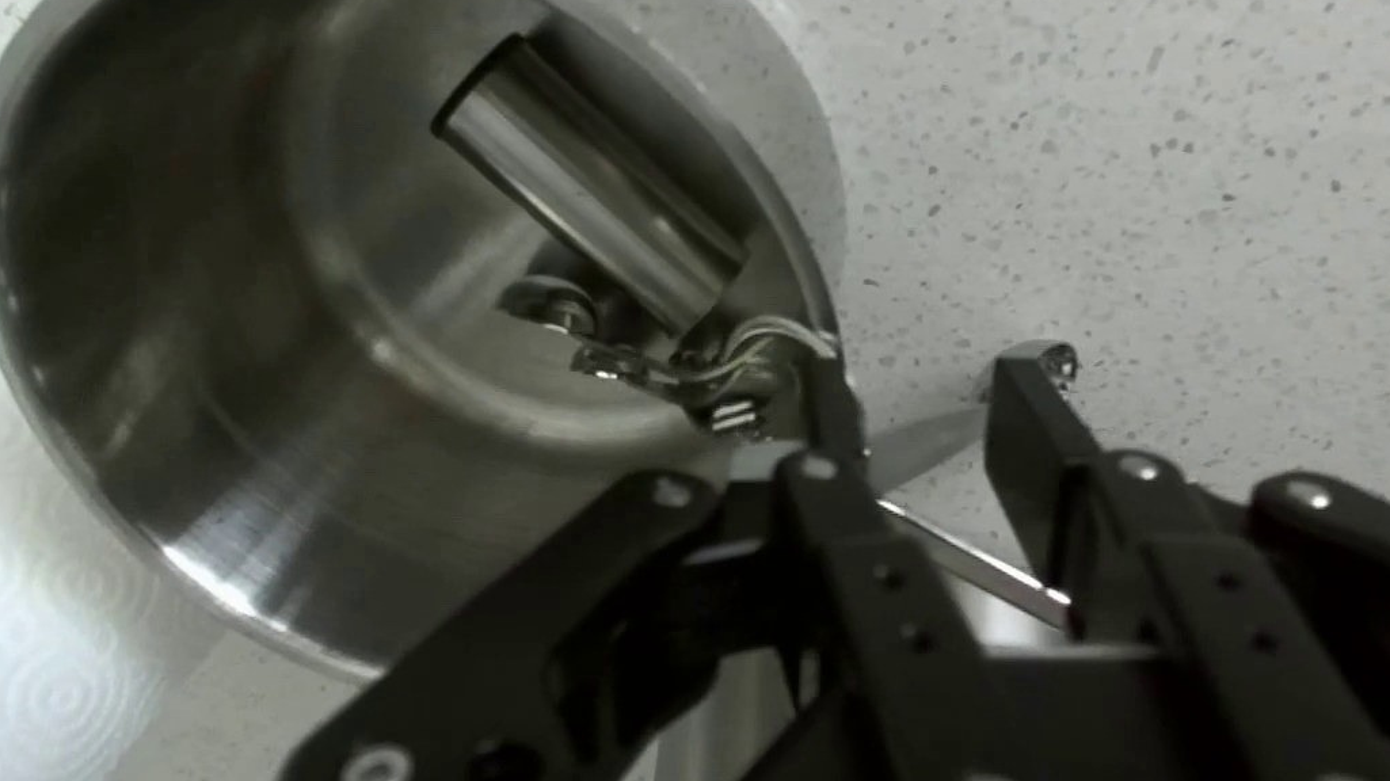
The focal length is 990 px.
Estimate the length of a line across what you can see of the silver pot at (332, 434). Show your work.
Actual span ≈ 18.4 cm
Edge pixels: (40, 431), (753, 9)
Span in the image = √((753 − 40)² + (431 − 9)²) = 829 px
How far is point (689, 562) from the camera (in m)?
0.113
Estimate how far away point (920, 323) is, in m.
0.281
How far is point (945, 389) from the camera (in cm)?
29.0
